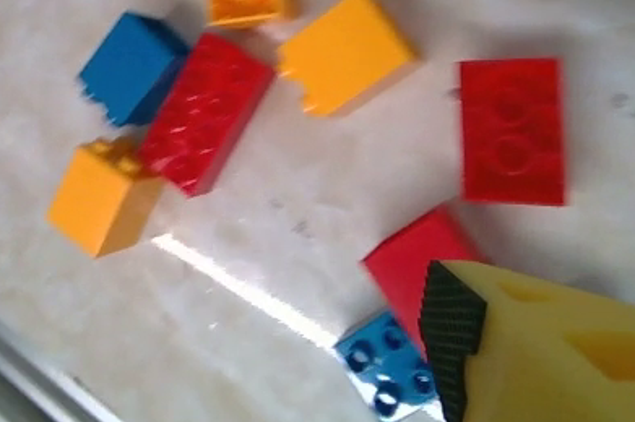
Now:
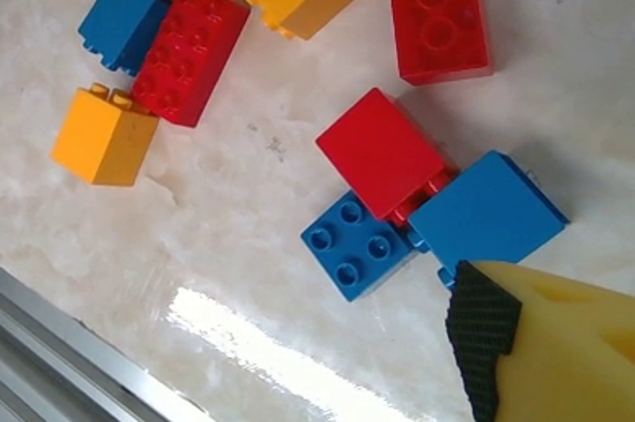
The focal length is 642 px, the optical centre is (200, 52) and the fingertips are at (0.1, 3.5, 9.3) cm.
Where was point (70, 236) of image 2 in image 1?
[63, 286]
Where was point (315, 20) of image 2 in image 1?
[359, 100]
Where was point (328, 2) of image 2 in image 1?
[378, 85]
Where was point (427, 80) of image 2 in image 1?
[493, 202]
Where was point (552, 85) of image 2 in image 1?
[628, 216]
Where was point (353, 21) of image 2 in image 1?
[401, 103]
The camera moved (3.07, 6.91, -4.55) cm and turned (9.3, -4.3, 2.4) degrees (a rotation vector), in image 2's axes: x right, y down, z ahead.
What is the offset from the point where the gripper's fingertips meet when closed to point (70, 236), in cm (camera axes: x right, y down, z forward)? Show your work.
In image 1: (63, 286)
Lens distortion: small
Corrected for the turn = (63, 286) rotated by (-9.3, 4.3, -2.4) degrees = (117, 414)
Shift in y = 414 - 236 = 178 px
Pixels from centre = 414 - 52 = 362 px
Depth = (focal length * move down - pixels from centre * move ahead) / shift = (642 * 6.91 - 362 * (-4.55)) / 178 = (4436.22 - (-1647.1)) / 178 = 6083.32 / 178 = 34.2 cm
Right of the camera = (x - centre x) * depth / focal length = (70 - 200) * 34.2 / 642 = -6.9 cm
Down from the camera = (y - centre y) * depth / focal length = (236 - 52) * 34.2 / 642 = 9.8 cm
From the fingertips = (right, down, depth) - fingertips = (-6.9, 9.8, 34.2) - (0.1, 3.5, 9.3) = (-7.0, 6.3, 24.9) cm
Between the fingers? no
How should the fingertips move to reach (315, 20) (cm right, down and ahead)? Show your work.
In image 1: (359, 100)
Lens distortion: small
Corrected for the turn = (359, 100) rotated by (-9.3, 4.3, -2.4) degrees = (420, 201)
Shift in y = 201 - 20 = 181 px
Pixels from centre = 201 - 52 = 149 px
Depth = (focal length * move down - pixels from centre * move ahead) / shift = (642 * 6.91 - 149 * (-4.55)) / 181 = (4436.22 - (-677.95)) / 181 = 5114.17 / 181 = 28.3 cm
Right of the camera = (x - centre x) * depth / focal length = (315 - 200) * 28.3 / 642 = 5.1 cm
Down from the camera = (y - centre y) * depth / focal length = (20 - 52) * 28.3 / 642 = -1.4 cm
From the fingertips = (right, down, depth) - fingertips = (5.1, -1.4, 28.3) - (0.1, 3.5, 9.3) = (5.0, -4.9, 19.0) cm
Between the fingers? no
